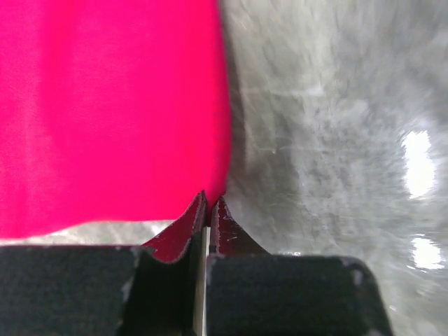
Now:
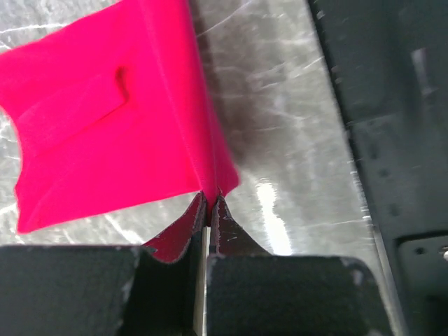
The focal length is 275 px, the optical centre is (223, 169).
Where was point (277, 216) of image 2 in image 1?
out of view
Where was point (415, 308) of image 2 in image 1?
moved
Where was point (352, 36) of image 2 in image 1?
out of view
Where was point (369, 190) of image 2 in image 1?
out of view
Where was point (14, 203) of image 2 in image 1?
out of view
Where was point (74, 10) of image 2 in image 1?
out of view
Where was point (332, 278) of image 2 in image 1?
on the gripper
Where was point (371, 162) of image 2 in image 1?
out of view
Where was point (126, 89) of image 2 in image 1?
out of view
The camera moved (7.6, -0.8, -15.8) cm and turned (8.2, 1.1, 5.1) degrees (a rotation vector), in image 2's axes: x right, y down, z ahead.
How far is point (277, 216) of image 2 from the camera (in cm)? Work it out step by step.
Match in image 1: out of view, so can't triangulate
Depth by eye: about 27.4 cm
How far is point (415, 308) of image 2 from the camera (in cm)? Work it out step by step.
Match in image 1: it moved, so can't triangulate
Depth by eye: about 23.2 cm
